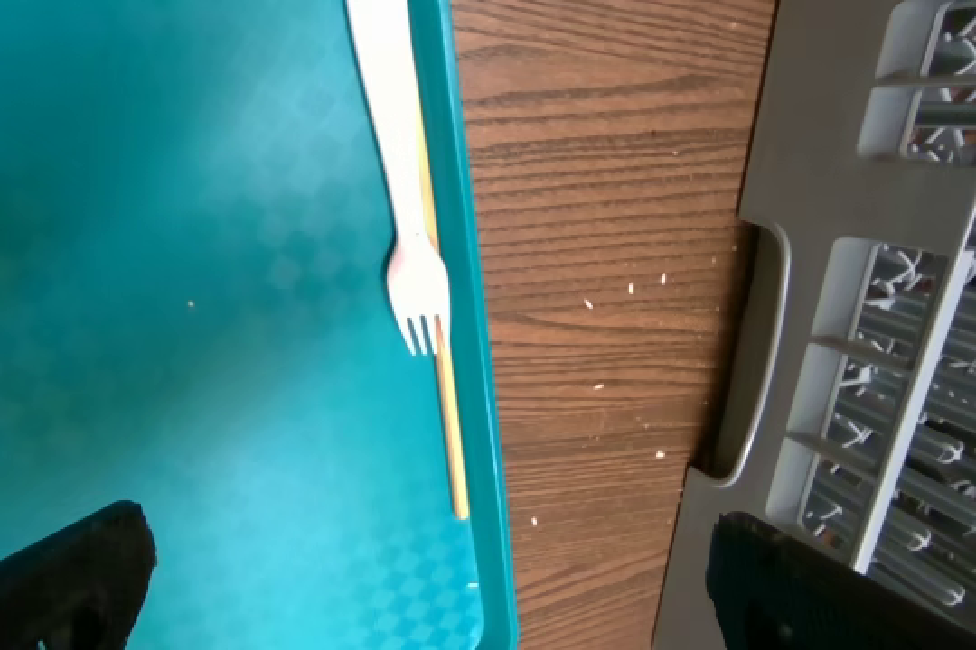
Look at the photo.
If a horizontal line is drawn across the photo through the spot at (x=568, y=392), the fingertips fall below it.
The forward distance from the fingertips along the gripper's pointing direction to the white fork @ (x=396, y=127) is 6.6 in.
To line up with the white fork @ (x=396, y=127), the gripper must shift left.
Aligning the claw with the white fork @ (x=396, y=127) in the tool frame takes 0.5 in left and 1.6 in up.
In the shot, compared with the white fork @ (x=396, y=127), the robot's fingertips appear lower.
